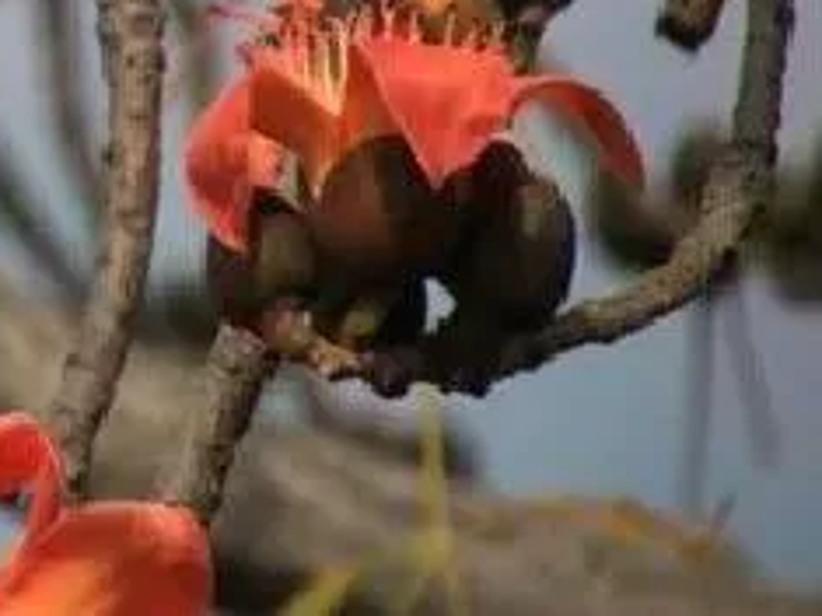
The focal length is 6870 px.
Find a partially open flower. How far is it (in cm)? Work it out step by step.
Position in the image: (369, 106)
Endpoints: (190, 134), (599, 92)
Span in the image = √((599 − 190)² + (134 − 92)²) = 411 px
Real span ≈ 7.4 cm
Depth = focal length × real span / span in the image = 6870 × 7.4 / 411 = 123.7 cm
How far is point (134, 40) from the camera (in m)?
1.317
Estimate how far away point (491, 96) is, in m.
1.218
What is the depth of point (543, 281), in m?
1.218
